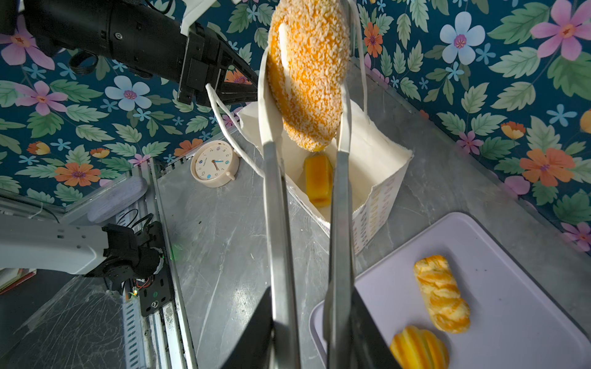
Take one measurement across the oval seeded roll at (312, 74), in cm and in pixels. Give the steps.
Real span ≈ 4.6 cm
Opposite edges: (266, 70), (344, 77)
Apparent span = √((344 - 266)² + (77 - 70)²) = 78 px
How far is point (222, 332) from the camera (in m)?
0.420
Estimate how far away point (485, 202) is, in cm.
43.8
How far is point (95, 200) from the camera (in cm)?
56.7
